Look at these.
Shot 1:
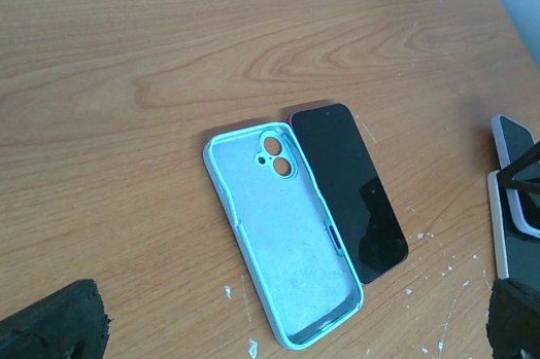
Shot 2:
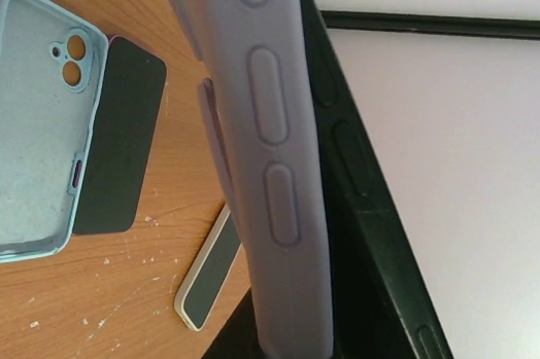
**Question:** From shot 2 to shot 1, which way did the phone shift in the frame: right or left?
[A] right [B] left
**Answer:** [A] right

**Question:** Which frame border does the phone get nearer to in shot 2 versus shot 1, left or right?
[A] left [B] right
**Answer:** [A] left

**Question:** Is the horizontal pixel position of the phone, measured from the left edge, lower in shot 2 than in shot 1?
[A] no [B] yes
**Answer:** [B] yes

